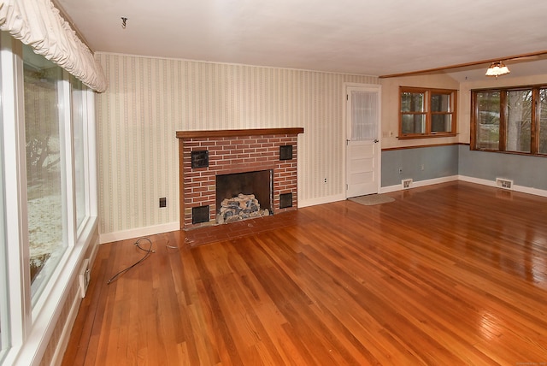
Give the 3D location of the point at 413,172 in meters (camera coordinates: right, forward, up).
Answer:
(2.83, 6.76, 0.22)

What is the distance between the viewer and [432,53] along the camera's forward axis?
3924mm

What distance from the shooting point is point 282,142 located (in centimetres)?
508

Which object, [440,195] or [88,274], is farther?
[440,195]

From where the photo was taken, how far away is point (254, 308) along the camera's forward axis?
256 cm

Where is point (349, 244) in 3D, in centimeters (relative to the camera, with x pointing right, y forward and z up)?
(87, 381, -71)

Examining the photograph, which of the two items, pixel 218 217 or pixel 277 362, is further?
pixel 218 217

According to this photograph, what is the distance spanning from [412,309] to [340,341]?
700 millimetres

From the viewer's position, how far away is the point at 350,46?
3570 millimetres

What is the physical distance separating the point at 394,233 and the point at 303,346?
2466 millimetres

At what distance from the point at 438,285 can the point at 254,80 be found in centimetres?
343

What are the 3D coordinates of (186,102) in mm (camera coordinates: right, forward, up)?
(-1121, 4312, 1044)

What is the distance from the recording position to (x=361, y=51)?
3.84m

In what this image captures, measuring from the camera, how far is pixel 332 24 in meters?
2.76

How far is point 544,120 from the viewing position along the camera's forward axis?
19.7 ft

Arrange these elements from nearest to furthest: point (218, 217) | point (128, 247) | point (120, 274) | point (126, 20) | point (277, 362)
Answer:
point (277, 362) < point (126, 20) < point (120, 274) < point (128, 247) < point (218, 217)

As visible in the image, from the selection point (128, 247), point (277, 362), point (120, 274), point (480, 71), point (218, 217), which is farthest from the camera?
point (480, 71)

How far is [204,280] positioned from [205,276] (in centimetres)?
7

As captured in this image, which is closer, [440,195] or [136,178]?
[136,178]

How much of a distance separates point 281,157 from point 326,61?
1.51m

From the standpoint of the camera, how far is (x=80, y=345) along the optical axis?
2.14m

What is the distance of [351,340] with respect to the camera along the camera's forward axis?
85.3 inches

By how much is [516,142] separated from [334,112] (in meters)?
3.85
